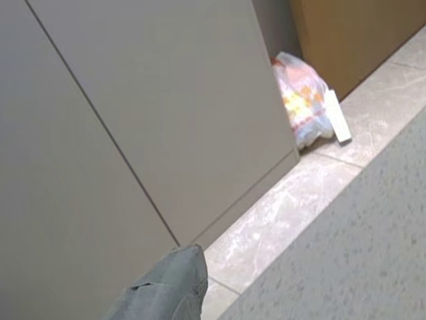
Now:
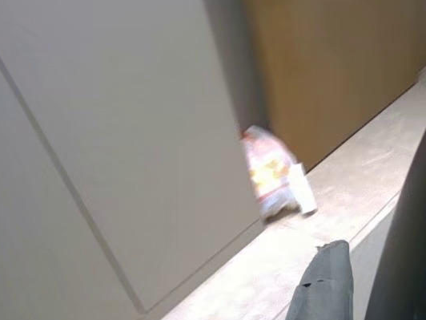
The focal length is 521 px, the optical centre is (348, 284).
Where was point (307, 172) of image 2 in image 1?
[341, 99]
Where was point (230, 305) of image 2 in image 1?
[267, 239]
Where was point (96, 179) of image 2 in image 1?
[125, 110]
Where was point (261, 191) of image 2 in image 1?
[295, 119]
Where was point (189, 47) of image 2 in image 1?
out of view
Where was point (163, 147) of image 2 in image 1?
[191, 74]
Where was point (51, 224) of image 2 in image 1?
[84, 158]
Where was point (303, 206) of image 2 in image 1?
[339, 134]
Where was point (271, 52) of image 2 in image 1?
out of view
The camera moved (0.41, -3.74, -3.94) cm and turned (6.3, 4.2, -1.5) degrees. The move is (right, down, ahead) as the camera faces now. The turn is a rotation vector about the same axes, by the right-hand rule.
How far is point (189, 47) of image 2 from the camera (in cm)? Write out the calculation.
In image 1: out of view, so can't triangulate
Depth by eye ~ 142.4 cm
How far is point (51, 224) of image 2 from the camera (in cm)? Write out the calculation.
In image 1: (84, 158)
Lens distortion: small
Without the rotation = (84, 158) rotated by (-6.3, -4.2, 1.5) degrees = (43, 206)
Parallax in y = 206 - 224 = -18 px
Pixels from centre = 206 - 284 = -78 px
Depth = (focal length * move down - pixels from centre * move ahead) / parallax = (521 * (-3.74) - (-78) * (-3.94)) / (-18) = (-1948.54 - 307.32) / (-18) = -2255.86 / (-18) = 125.3 cm
